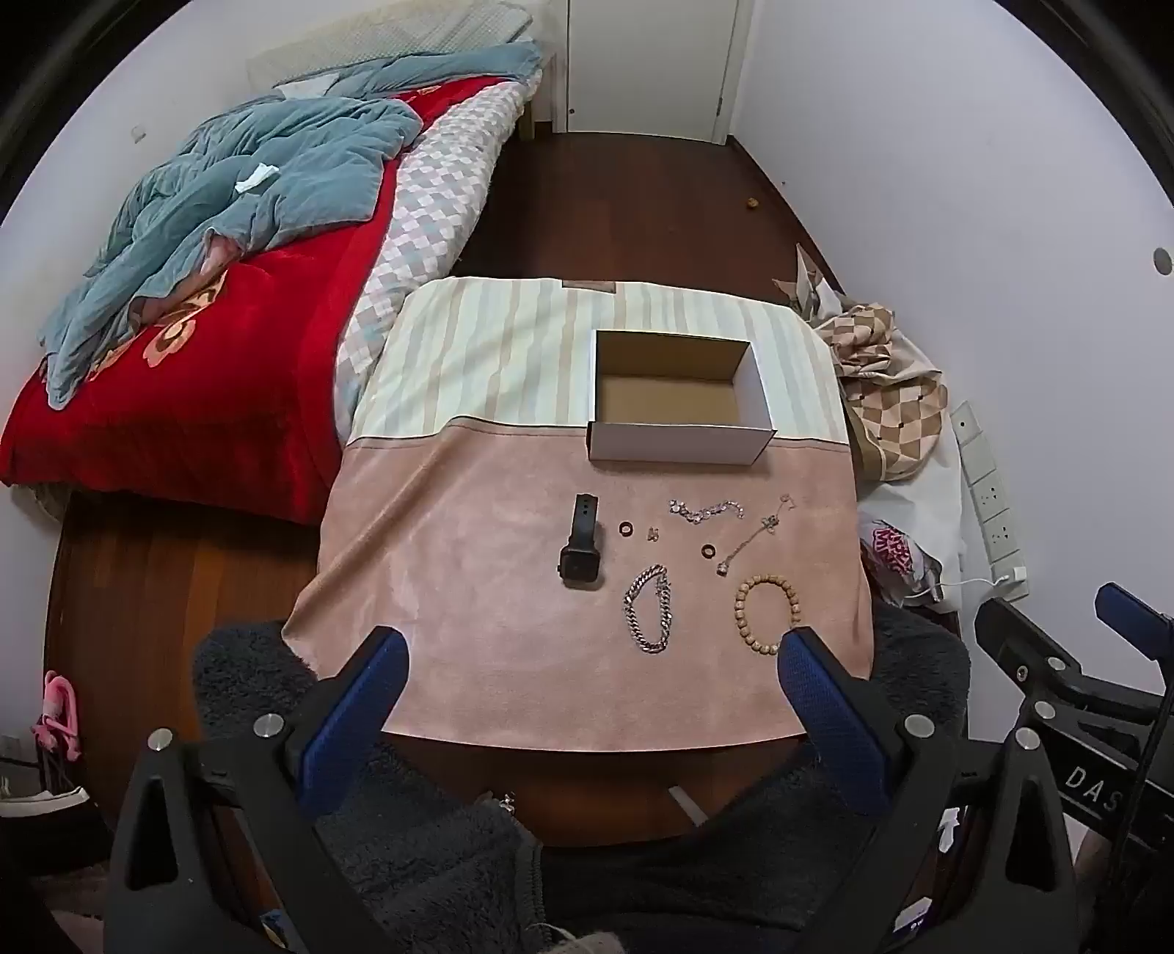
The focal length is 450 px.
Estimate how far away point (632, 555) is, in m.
0.422
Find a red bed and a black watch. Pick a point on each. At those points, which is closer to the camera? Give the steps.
Red bed: pixel (213, 381), depth ≈ 44.4 cm
Black watch: pixel (580, 553), depth ≈ 37.2 cm
Compare the depths: 37.2 < 44.4
Closer: black watch
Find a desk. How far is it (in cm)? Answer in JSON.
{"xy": [470, 602], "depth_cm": 39.6}
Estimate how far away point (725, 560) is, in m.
0.423
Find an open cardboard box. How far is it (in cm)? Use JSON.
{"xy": [679, 397], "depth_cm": 49.9}
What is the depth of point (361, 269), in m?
0.529
